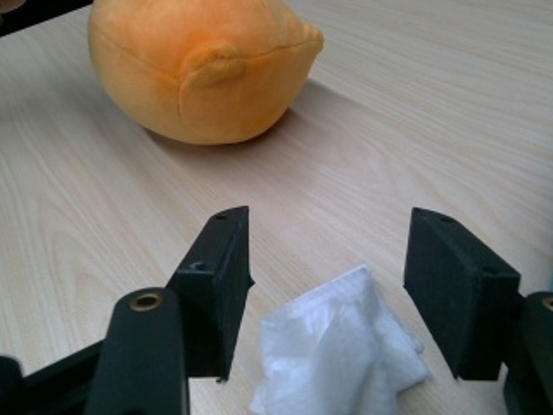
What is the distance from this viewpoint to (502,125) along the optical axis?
243mm

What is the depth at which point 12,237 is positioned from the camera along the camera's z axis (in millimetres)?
241

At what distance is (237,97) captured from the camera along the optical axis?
213mm

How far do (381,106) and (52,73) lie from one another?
33.8 cm

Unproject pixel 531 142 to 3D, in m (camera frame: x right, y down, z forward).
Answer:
(0.161, -0.041, 0.228)

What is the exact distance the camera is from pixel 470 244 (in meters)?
0.078

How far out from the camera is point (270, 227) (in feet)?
0.705

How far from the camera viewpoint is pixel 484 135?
0.239 meters

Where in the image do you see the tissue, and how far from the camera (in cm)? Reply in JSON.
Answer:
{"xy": [341, 355], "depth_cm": 13.6}

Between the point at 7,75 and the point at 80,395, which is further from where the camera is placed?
the point at 7,75

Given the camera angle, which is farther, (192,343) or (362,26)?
(362,26)

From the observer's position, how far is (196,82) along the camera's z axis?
200 mm

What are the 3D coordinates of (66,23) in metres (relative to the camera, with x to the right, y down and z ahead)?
(-0.272, -0.239, 0.495)

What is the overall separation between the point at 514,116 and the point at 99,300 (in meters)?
0.281

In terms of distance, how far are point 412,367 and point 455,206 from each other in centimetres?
9.8

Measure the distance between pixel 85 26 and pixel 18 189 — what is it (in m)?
0.299

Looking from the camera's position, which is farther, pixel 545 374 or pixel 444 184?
pixel 444 184

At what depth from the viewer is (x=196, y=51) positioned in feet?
0.636
